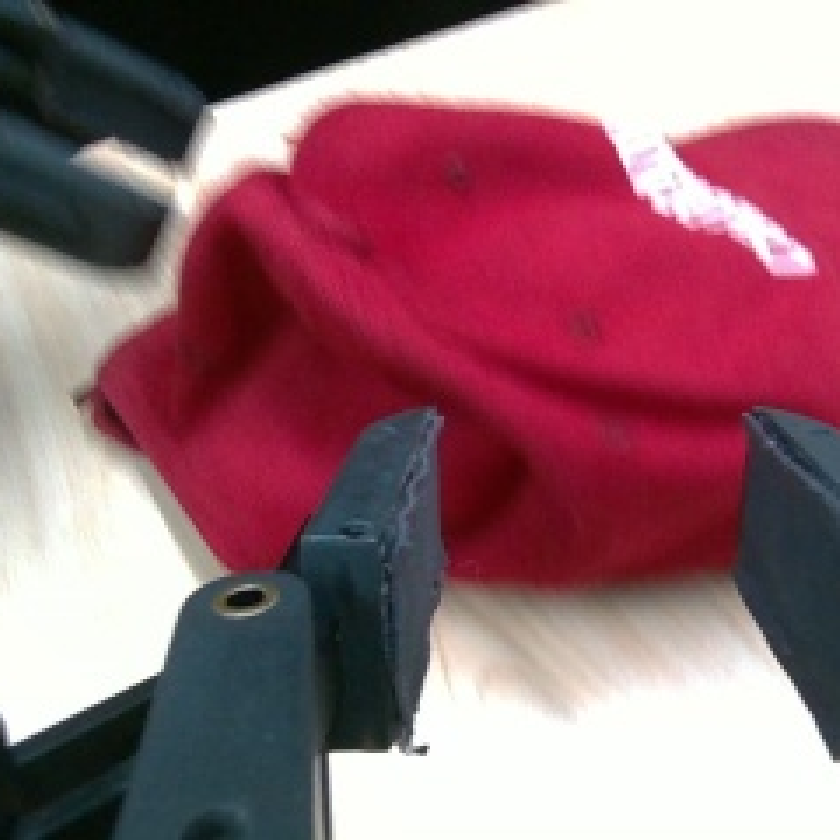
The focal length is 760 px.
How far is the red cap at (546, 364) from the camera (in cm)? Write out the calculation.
Actual span ≈ 12.3 cm
Edges: (538, 583), (557, 118)
Span in the image = √((557 − 538)² + (583 − 118)²) = 465 px
Depth = focal length × actual span ÷ span in the image = 760 × 12.3 ÷ 465 = 20.1 cm
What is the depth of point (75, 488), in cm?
22.1
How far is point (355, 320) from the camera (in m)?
0.161
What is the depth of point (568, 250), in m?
0.189
